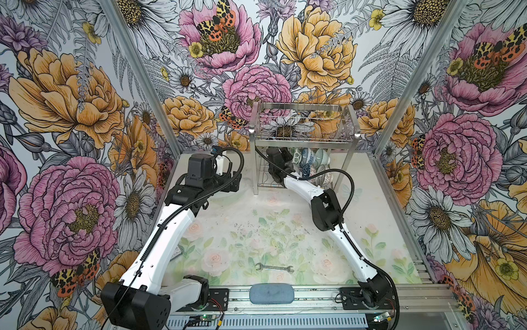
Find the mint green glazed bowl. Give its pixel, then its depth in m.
(321, 157), 1.051 m
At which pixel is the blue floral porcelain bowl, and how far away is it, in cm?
(311, 154), 105.3 cm
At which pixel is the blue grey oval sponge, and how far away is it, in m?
(259, 294), 0.745 m
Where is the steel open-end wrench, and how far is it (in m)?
(261, 266), 0.823 m
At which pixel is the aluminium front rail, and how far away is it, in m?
(413, 298), 0.783 m
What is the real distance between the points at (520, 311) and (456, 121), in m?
0.593
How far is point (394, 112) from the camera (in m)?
1.066
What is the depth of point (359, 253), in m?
0.685
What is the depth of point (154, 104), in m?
0.983
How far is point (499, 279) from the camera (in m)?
0.621
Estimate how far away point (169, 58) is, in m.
0.864
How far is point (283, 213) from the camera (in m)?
0.980
